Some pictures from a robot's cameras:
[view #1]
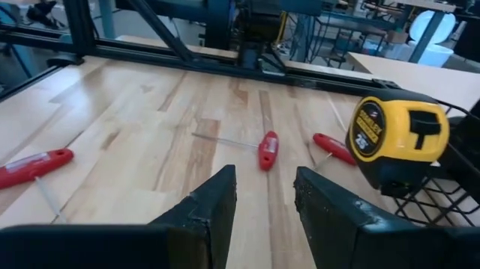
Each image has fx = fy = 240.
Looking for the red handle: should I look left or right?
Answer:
left
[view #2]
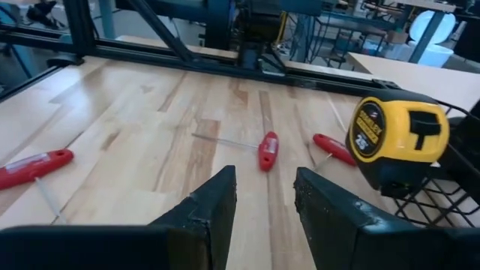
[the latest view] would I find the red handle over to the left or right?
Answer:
left
